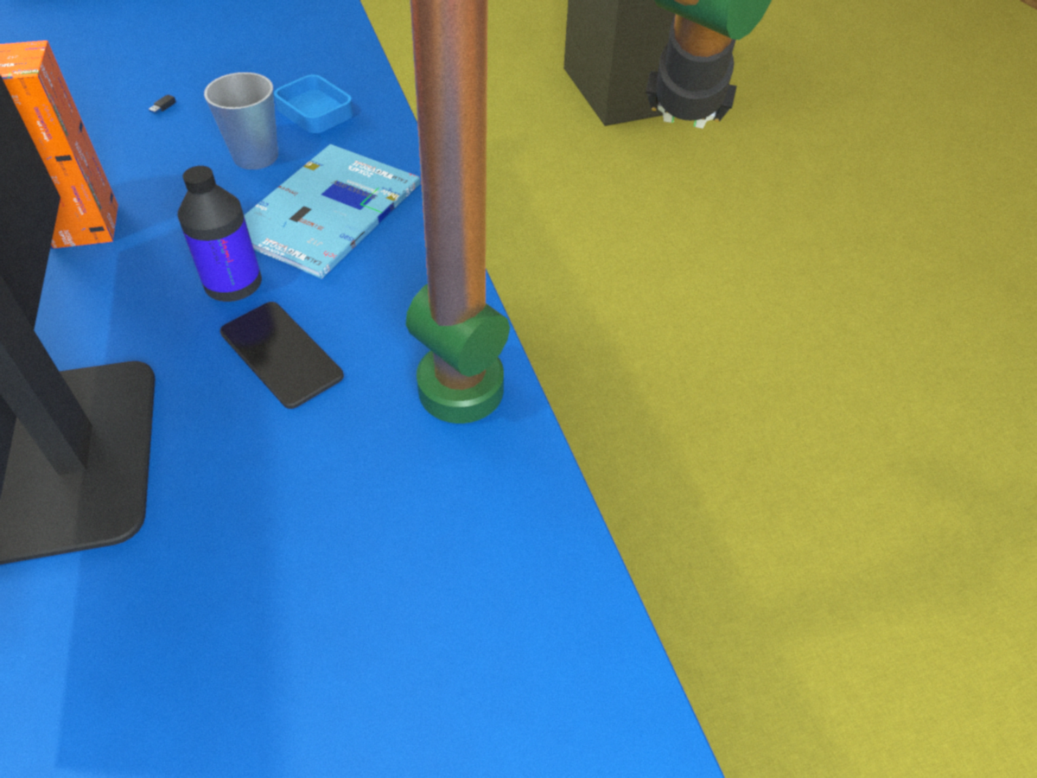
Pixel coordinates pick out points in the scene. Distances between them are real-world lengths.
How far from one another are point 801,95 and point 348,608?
2.726 m

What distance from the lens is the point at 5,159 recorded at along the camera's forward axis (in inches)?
31.11

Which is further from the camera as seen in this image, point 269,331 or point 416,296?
point 269,331

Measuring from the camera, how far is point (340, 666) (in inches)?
27.31

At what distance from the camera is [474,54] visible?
57.9 cm

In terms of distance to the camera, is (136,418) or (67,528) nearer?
(67,528)

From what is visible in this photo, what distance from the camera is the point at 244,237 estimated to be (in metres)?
0.919

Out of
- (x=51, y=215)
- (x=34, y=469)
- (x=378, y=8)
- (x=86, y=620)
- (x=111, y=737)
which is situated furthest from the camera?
(x=378, y=8)

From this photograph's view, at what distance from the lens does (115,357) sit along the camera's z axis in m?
0.904

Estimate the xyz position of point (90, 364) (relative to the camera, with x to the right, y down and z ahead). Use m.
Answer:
(-0.456, -0.026, 0.897)

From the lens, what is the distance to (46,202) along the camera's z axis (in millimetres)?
876

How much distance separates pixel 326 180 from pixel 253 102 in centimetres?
15.0

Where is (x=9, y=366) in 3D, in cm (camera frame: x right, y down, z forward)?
(-41.1, -1.9, 68.1)

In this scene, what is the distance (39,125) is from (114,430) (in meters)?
0.345

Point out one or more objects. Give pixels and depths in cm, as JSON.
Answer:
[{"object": "plug", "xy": [162, 104], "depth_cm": 119.6}, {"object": "bottle", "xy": [218, 238], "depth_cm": 89.2}]

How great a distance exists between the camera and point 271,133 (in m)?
1.096

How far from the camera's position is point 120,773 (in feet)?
2.092

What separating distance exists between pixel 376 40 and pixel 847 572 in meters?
1.362
